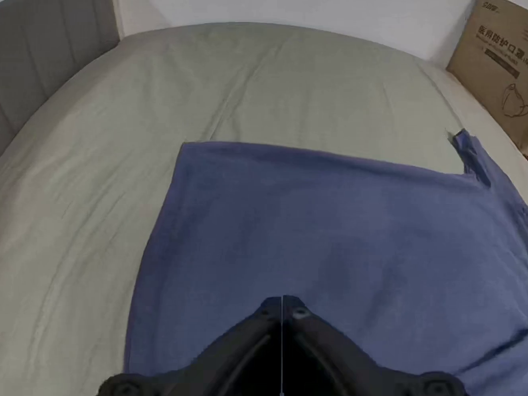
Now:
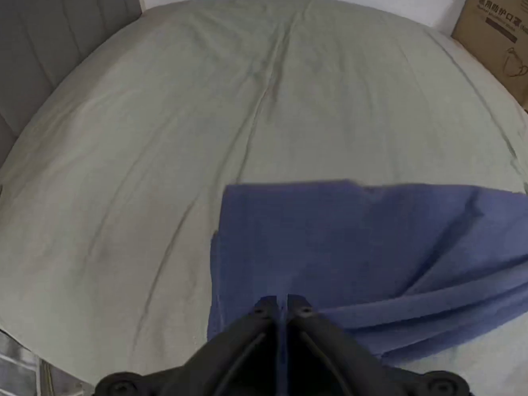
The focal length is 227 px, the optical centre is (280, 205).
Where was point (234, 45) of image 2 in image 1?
[176, 105]
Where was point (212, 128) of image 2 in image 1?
[118, 248]
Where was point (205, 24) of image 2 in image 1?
[161, 68]
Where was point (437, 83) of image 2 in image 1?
[425, 146]
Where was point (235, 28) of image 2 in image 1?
[189, 75]
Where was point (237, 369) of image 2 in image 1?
on the gripper
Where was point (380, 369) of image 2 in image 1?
on the gripper
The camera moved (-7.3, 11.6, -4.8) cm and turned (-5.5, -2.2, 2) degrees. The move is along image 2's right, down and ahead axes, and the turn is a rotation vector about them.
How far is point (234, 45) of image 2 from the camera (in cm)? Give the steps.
Same point in image 1: (176, 105)
Lens distortion: too large to triangulate
Depth ≈ 35.5 cm
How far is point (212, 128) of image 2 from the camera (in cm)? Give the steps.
Same point in image 1: (118, 248)
Lens distortion: too large to triangulate
Depth ≈ 24.0 cm
